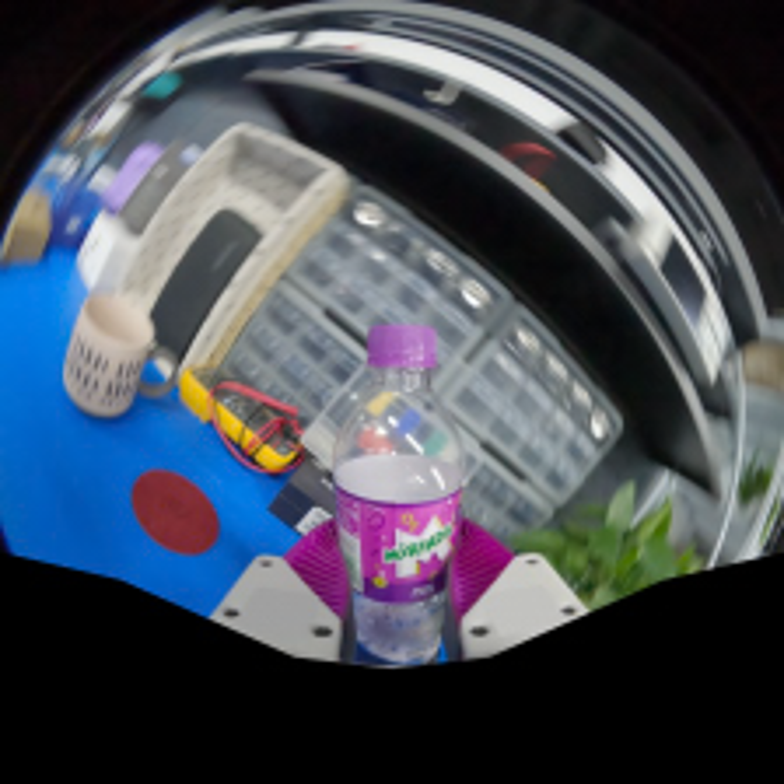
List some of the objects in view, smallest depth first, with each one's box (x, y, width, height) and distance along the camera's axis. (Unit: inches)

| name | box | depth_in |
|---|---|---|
| red round coaster | [133, 469, 87, 84] | 7.5 |
| black case | [150, 210, 112, 150] | 11.9 |
| yellow multimeter | [178, 368, 123, 104] | 12.9 |
| clear plastic organizer | [287, 186, 224, 182] | 15.4 |
| clear plastic organizer | [444, 304, 179, 200] | 15.8 |
| clear plastic organizer | [217, 280, 147, 147] | 16.3 |

